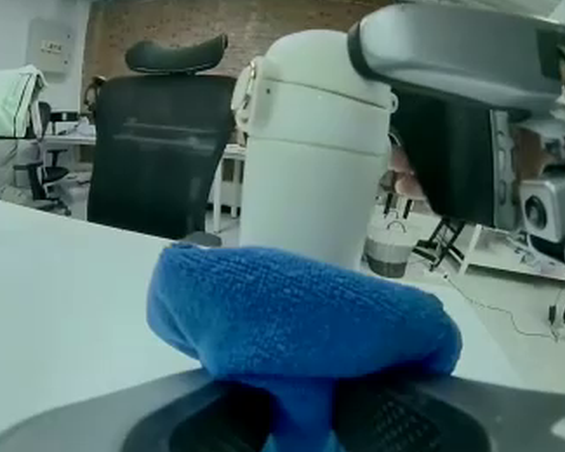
Measured from the camera, point (258,0) is 2.3m away.
From the lens, point (505,259) is about 2.2m away.
Point (233,157) has a depth from the camera of 2.1m.
The camera sees point (143,16) at a depth of 2.4m.
Of point (470,357) and the cloth at (299,310), the camera is closer to the cloth at (299,310).
Looking through the camera, point (112,117) is about 0.7m away.
The estimated distance from point (470,357) to the cloth at (299,310) is 0.3m.
